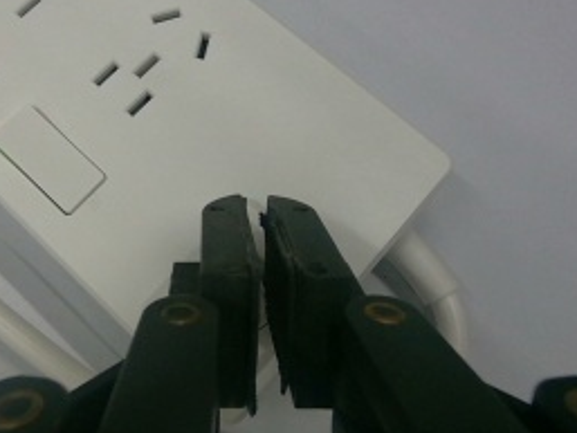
Prompt: whats closer to the camera the spot at (x=70, y=104) or the spot at (x=564, y=326)
Response: It looks like the spot at (x=70, y=104) is nearer.

Prompt: whats closer to the camera the spot at (x=477, y=312) or the spot at (x=299, y=189)
Response: It looks like the spot at (x=299, y=189) is nearer.

Prompt: How much distance separates the camera from the spot at (x=346, y=229)? Round it.
Response: Its depth is about 12 cm.

